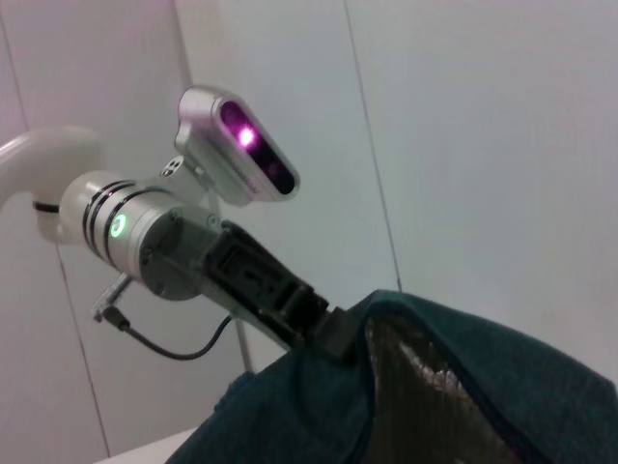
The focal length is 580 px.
Prompt: How much distance separates the camera from the spot at (439,198) (m)? Tell me briefly.
Response: 0.558 m or so.

Prompt: The spot at (238,115) nearer to the lens than the spot at (562,314)? Answer yes or no.
Response: Yes.

Prompt: What's the distance to the spot at (307,352) from the camera position (m)? Tell me briefly.
Response: Close to 0.260 m.

Prompt: Roughly how far is the spot at (238,115) from the spot at (439,198) in the actual scene (m)? Tell me briefly.
Response: Just about 0.253 m.

Prompt: In this picture, how far from the camera is the spot at (31,310) (m)? Tell me briefly.
Response: 1.276 m, roughly.

Prompt: Who is nearer to the camera, the spot at (13,84) or the spot at (239,140)? Answer in a sentence.
Response: Pretty sure it's the spot at (239,140).

